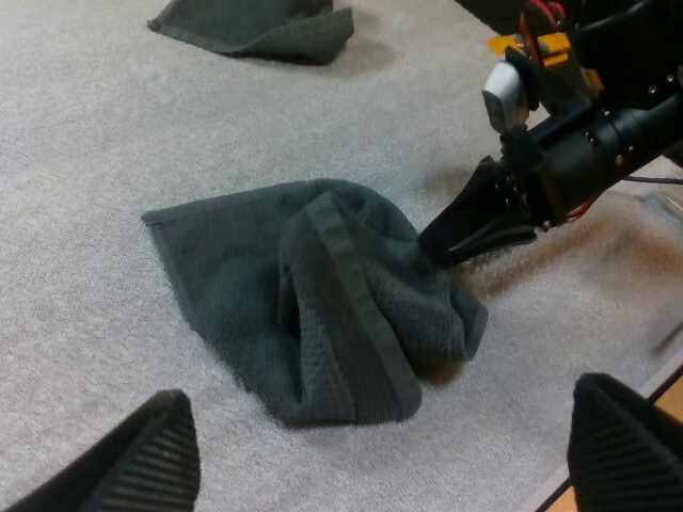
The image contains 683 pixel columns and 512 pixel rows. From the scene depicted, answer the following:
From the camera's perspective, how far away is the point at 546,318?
0.503 metres

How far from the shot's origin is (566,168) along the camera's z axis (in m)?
0.402

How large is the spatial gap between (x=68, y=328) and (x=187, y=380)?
84 mm

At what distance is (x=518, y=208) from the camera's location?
413 millimetres

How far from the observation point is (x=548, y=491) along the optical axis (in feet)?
1.352

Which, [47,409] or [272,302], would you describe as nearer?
[47,409]

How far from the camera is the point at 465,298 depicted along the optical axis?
1.578ft

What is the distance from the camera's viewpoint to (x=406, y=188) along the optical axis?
565 millimetres

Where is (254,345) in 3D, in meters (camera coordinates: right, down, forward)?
(-0.067, 0.051, 0.431)

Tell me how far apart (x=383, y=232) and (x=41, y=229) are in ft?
0.815

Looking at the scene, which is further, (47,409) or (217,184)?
(217,184)

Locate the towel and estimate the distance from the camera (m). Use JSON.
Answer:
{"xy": [319, 299], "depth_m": 0.394}

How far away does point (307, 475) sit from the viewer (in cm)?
38.6

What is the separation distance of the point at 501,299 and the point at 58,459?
0.323 metres

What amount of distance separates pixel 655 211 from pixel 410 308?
0.319 m

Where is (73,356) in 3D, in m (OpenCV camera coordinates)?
(-0.174, 0.055, 0.405)

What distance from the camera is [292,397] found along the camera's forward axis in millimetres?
408

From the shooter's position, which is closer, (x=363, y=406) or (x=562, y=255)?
(x=363, y=406)
